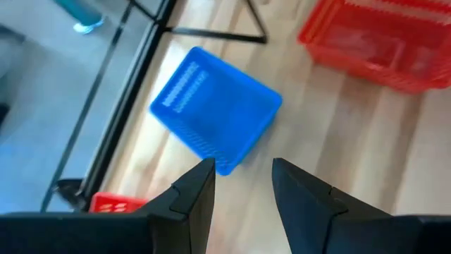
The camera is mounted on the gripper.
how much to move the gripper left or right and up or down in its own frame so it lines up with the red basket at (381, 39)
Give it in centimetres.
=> The gripper should go 18.8 centimetres right and 6.5 centimetres up.
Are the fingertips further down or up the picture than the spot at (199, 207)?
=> In the picture, the fingertips appear further up.
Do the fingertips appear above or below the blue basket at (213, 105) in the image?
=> The fingertips appear below the blue basket at (213, 105) in the image.
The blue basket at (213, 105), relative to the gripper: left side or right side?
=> I'd say left.
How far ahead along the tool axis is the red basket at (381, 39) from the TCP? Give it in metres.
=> 0.216 metres along the approach axis.
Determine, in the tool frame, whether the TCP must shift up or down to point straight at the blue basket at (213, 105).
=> Go down.
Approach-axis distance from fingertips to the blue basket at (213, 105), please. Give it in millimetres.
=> Close to 246 millimetres.
